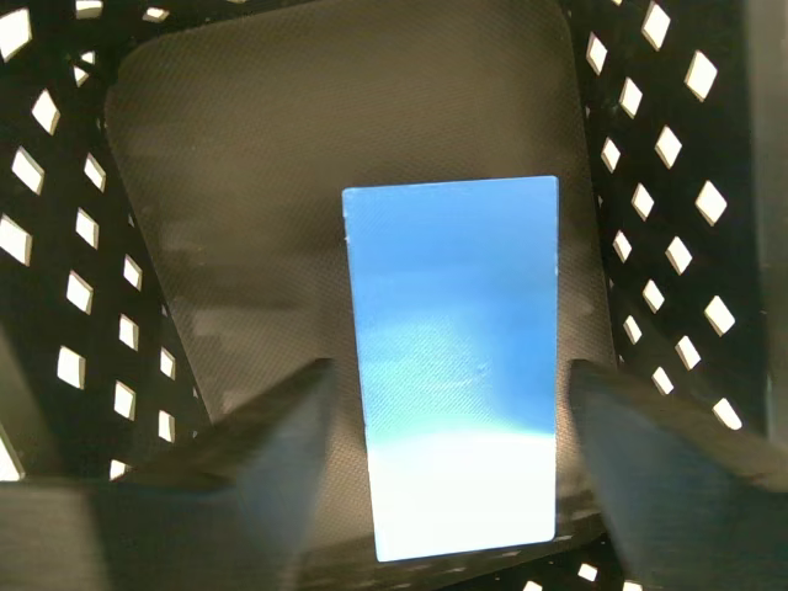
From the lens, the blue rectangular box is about 9.3 centimeters away.
